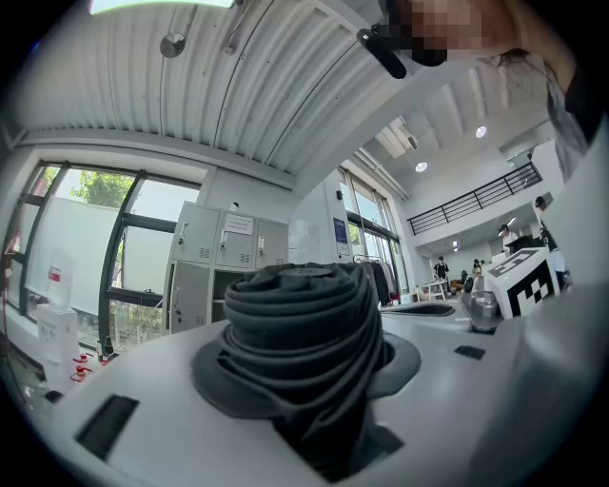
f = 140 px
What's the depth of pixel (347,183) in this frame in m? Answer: Depth: 3.83 meters.
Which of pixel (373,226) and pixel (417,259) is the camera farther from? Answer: I'd go with pixel (417,259).
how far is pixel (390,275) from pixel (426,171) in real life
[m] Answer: It's about 5.05 meters.
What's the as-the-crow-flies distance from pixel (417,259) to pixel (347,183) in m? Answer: Straight line: 4.03 meters.
